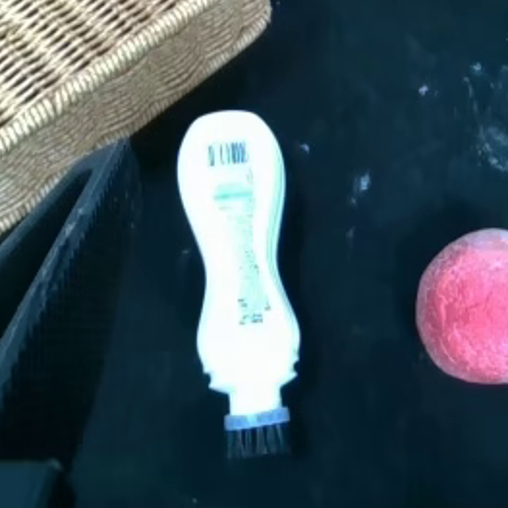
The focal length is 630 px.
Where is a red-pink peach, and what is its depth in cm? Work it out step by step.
Pixel: (499, 306)
Opposite edges: (499, 228), (499, 383)
Apparent span = 383 - 228 = 155 px
Real span ≈ 6.2 cm
Depth = focal length × real span / apparent span = 630 × 6.2 / 155 = 25.2 cm
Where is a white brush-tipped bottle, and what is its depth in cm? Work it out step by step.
Pixel: (238, 281)
Opposite edges: (225, 113), (257, 453)
Apparent span = √((257 - 225)² + (453 - 113)²) = 342 px
Real span ≈ 14.6 cm
Depth = focal length × real span / apparent span = 630 × 14.6 / 342 = 26.9 cm
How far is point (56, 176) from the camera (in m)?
0.288
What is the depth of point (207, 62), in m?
0.318
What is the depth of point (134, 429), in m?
0.266
